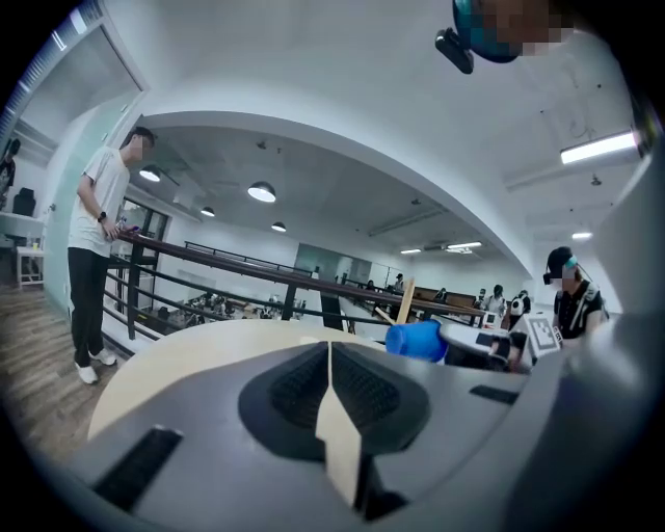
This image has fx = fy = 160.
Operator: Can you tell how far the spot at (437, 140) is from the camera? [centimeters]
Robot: 138.7 cm.
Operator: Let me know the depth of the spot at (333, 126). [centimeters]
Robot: 104.0 cm.
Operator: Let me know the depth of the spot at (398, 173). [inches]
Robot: 51.8 in.
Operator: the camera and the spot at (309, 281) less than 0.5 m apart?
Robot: No.
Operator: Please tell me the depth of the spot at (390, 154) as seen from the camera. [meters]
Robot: 1.162 m.
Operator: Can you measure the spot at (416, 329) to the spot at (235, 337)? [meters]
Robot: 0.590 m.
